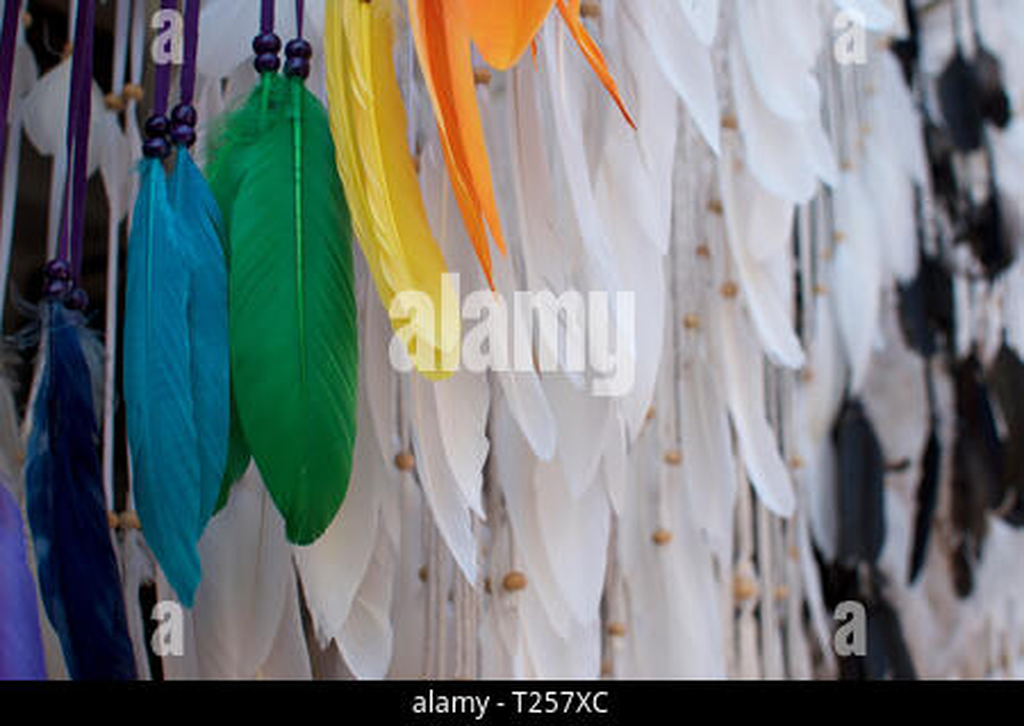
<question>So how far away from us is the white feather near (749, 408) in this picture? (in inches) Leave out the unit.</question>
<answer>25.2</answer>
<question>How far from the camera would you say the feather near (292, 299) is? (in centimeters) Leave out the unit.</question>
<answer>46.5</answer>
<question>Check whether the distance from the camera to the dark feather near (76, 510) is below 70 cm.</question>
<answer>yes</answer>
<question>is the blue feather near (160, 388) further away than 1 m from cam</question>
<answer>no</answer>
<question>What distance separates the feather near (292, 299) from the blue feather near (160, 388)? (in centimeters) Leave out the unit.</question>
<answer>4.6</answer>
